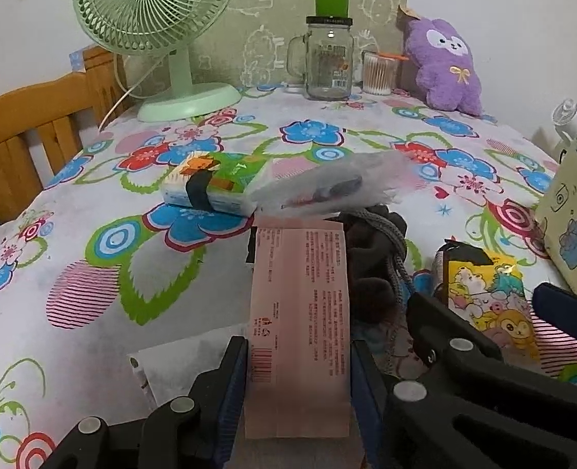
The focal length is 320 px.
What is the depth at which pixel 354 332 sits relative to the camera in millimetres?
142

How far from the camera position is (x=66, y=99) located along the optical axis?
485mm

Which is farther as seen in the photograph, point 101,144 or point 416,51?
point 416,51

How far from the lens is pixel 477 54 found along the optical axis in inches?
21.15

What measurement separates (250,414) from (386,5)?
0.680m

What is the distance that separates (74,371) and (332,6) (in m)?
0.522

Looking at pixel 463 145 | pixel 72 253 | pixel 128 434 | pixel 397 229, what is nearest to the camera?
pixel 128 434

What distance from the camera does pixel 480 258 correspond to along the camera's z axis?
0.145 meters

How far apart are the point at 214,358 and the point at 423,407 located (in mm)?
85

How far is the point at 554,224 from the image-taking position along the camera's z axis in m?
0.171

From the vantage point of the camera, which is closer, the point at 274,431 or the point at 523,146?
the point at 274,431

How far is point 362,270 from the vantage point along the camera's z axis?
140 mm

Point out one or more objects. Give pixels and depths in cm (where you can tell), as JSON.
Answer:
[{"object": "pink tissue pack", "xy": [299, 317], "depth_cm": 11.6}, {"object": "crumpled dark grey cloth", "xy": [377, 255], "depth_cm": 14.3}, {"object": "clear plastic packet", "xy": [323, 189]}, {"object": "green-and-white tissue pack", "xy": [211, 186], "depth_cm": 21.2}, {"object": "flowered tablecloth", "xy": [87, 225], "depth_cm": 22.1}]

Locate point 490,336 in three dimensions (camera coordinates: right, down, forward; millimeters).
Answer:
(84, 40, 106)

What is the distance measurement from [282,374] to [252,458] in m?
0.037

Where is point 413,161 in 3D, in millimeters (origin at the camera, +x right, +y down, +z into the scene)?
(123, -75, 292)

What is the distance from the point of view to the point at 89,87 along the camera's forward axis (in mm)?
480

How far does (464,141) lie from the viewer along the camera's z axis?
1.171ft
